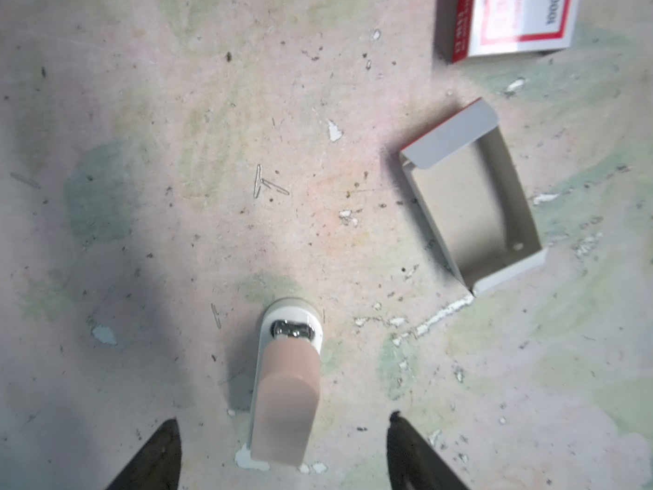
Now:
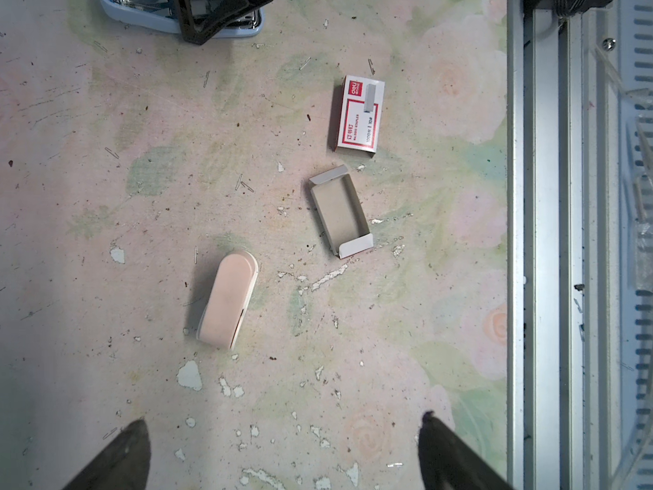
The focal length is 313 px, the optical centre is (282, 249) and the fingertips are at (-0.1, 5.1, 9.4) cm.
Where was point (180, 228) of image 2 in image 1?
[179, 281]
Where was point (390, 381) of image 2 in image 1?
[550, 436]
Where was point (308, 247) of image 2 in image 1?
[405, 272]
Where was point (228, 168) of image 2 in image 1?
[231, 159]
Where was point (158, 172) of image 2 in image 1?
[113, 196]
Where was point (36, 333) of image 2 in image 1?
[48, 436]
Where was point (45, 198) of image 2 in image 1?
out of view
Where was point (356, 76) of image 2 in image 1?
out of view
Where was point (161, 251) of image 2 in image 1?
[162, 320]
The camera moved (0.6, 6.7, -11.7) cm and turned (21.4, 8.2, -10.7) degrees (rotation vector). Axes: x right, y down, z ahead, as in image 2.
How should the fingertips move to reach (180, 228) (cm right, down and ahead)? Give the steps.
In image 1: (179, 281)
Lens distortion: small
Corrected for the turn = (179, 281) rotated by (-21.4, -8.2, 10.7) degrees = (94, 387)
Disparity in y = 387 − 228 = 159 px
Pixels from centre = 387 − 249 = 138 px
Depth = (focal length × move down − pixels from centre × move ahead) / disparity = (313 × 6.7 − 138 × (-11.7)) / 159 = (2097.1 − (-1614.6)) / 159 = 3711.7 / 159 = 23.3 cm
Right of the camera = (x − centre x) × depth / focal length = (180 − 282) × 23.3 / 313 = -7.6 cm
Down from the camera = (y − centre y) × depth / focal length = (228 − 249) × 23.3 / 313 = -1.6 cm
Offset = (right, down, depth) − fingertips = (-7.6, -1.6, 23.3) − (-0.1, 5.1, 9.4) = (-7.5, -6.7, 13.9) cm
Is that point where the fingertips would close? no
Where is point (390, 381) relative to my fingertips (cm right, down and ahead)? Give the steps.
In image 1: (550, 436)
Lens distortion: small
Corrected for the turn = (550, 436) rotated by (-21.4, -8.2, 10.7) degrees = (508, 675)
Disparity in y = 675 − 381 = 294 px
Pixels from centre = 675 − 249 = 426 px
Depth = (focal length × move down − pixels from centre × move ahead) / disparity = (313 × 6.7 − 426 × (-11.7)) / 294 = (2097.1 − (-4984.2)) / 294 = 7081.3 / 294 = 24.1 cm
Right of the camera ≈ 8.4 cm
Down from the camera ≈ 9.4 cm
Offset = (right, down, depth) − fingertips = (8.4, 9.4, 24.1) − (-0.1, 5.1, 9.4) = (8.5, 4.3, 14.7) cm
Is that point where the fingertips would close? no
